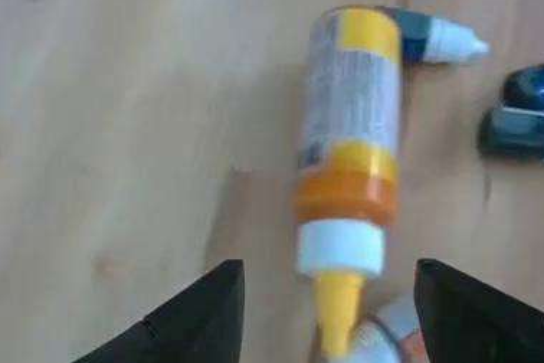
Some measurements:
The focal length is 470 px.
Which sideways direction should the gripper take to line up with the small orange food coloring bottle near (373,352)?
Right.
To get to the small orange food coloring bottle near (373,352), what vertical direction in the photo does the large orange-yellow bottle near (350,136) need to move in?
Down.
